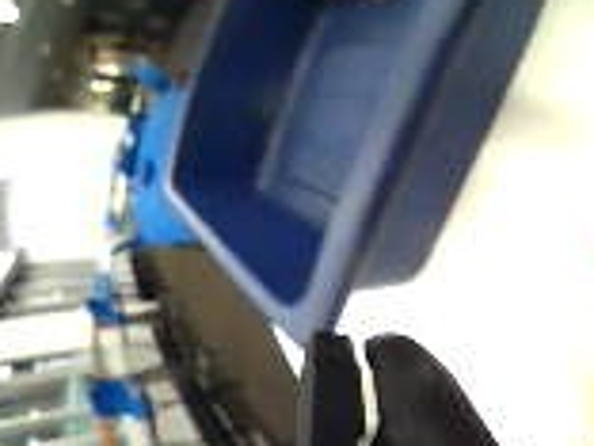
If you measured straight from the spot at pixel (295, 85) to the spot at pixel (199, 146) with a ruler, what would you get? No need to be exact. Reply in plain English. From the spot at pixel (295, 85) to the spot at pixel (199, 146) it is 11 cm.
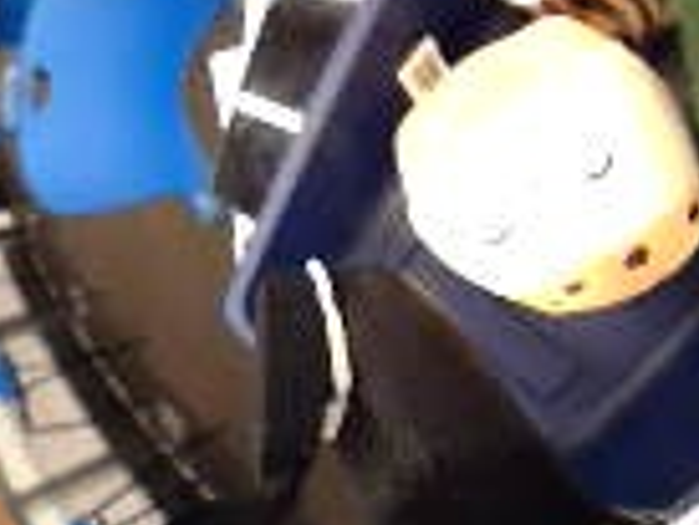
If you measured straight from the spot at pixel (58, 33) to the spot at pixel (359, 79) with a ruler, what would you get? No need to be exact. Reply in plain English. From the spot at pixel (58, 33) to the spot at pixel (359, 79) it is 69 cm.
